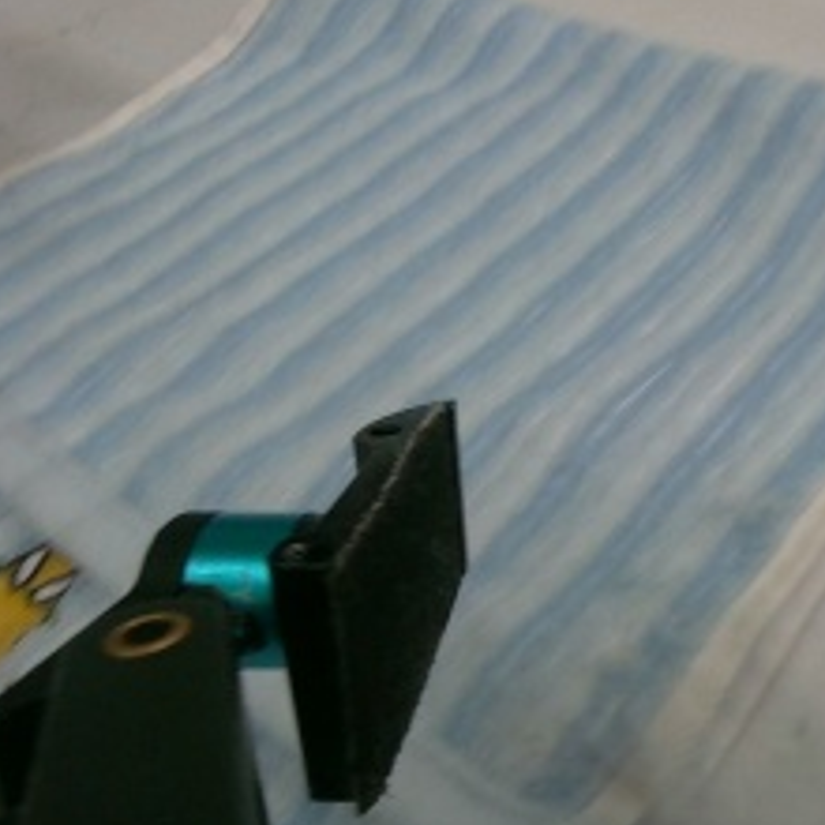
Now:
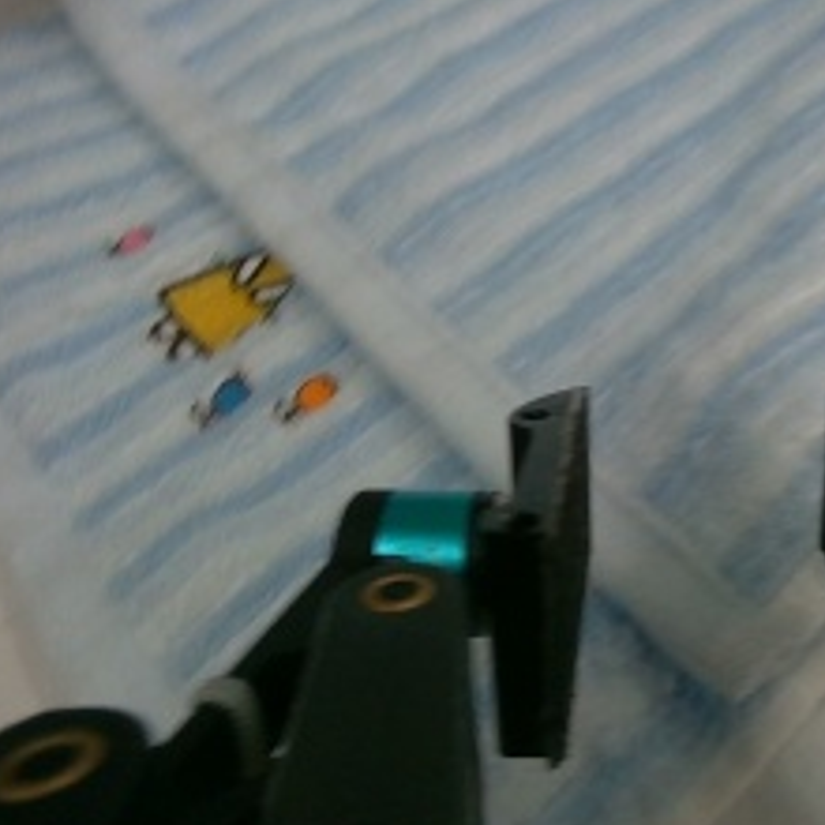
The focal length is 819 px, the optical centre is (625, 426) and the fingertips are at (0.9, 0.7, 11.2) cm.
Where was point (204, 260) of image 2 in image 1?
out of view
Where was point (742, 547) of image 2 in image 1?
[543, 772]
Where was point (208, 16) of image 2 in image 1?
out of view
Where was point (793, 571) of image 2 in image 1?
[599, 787]
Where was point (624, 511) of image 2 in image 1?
[423, 752]
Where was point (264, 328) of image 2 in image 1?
[44, 629]
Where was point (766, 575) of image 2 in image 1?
[574, 790]
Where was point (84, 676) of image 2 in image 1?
out of view
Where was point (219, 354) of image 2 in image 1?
out of view
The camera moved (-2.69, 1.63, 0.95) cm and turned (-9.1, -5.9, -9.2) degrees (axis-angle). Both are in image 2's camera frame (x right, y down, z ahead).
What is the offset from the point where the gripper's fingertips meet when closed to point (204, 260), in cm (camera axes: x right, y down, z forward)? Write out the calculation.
Match in image 1: out of view, so can't triangulate
Depth ≈ 17.0 cm
Right of the camera = (x - centre x) * depth / focal length = (204 - 625) * 17.0 / 819 = -8.7 cm
Down from the camera = (y - centre y) * depth / focal length = (260 - 426) * 17.0 / 819 = -3.4 cm
From the fingertips = (right, down, depth) - fingertips = (-8.7, -3.4, 17.0) - (0.9, 0.7, 11.2) = (-9.6, -4.1, 5.8) cm
Is that point where the fingertips would close? no
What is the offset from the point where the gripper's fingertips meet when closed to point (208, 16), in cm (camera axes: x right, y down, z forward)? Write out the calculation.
Match in image 1: out of view, so can't triangulate
Depth ≈ 21.4 cm
Right of the camera = (x - centre x) * depth / focal length = (208 - 625) * 21.4 / 819 = -10.9 cm
Down from the camera = (y - centre y) * depth / focal length = (16 - 426) * 21.4 / 819 = -10.7 cm
From the fingertips = (right, down, depth) - fingertips = (-10.9, -10.7, 21.4) - (0.9, 0.7, 11.2) = (-11.8, -11.4, 10.2) cm
Is that point where the fingertips would close? no
